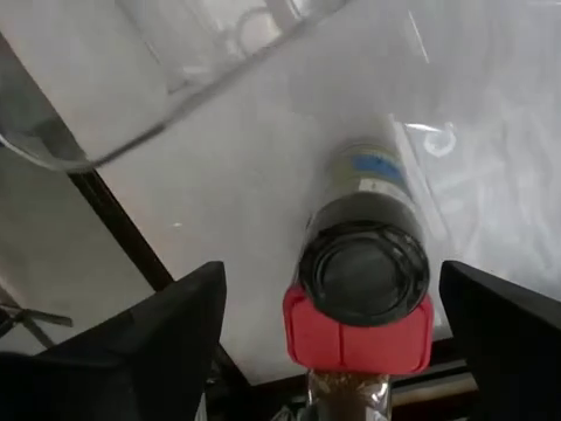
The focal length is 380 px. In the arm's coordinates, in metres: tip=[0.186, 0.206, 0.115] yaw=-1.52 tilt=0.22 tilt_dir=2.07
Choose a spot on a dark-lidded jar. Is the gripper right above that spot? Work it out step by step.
Dark-lidded jar: pixel (365, 268)
Where the gripper would land: (345, 245)
Error right in the picture ~ 0.007 m
Error up in the picture ~ -0.007 m
Picture right, in the arm's axes = (cos(yaw), sin(yaw)) = (cos(-1.52), sin(-1.52)) = (0.051, -0.999)
Picture up, in the arm's axes = (-sin(yaw), cos(yaw)) = (0.999, 0.051)
Move = error right * picture right + error up * picture up = 0.007 * (0.051, -0.999) + (-0.007) * (0.999, 0.051) = (-0.007, -0.007) m
Target = tip + move = (0.186, 0.206) + (-0.007, -0.007) = (0.179, 0.199) m
Length of the move = sqrt((-0.007)**2 + (-0.007)**2) = 0.010 m
Lined up (within 0.02 m)? 0.010 < 0.02, so yes
